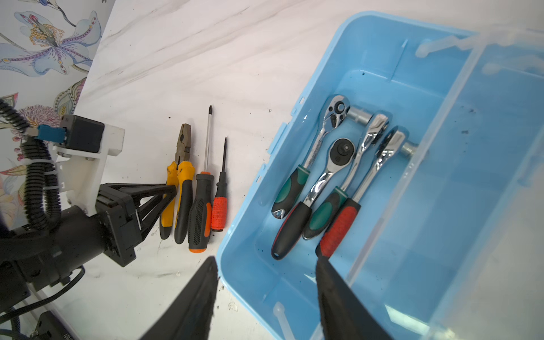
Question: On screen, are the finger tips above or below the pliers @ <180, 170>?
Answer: In the camera image, the finger tips are below the pliers @ <180, 170>.

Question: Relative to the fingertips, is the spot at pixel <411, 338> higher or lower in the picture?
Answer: The spot at pixel <411, 338> is lower in the picture.

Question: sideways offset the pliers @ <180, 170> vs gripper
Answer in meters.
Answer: It comes to 0.122 m left.

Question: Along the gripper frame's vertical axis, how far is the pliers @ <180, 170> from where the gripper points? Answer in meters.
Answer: The TCP, moving up or down in the end effector's frame to center on the pliers @ <180, 170>, needs to go 0.051 m down.

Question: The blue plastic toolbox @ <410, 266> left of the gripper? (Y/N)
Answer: N

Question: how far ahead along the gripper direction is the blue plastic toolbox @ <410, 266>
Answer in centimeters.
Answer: Estimated 5.8 cm.

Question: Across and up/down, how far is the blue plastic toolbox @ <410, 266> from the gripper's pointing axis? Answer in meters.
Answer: It's 0.143 m right and 0.081 m down in the gripper's frame.

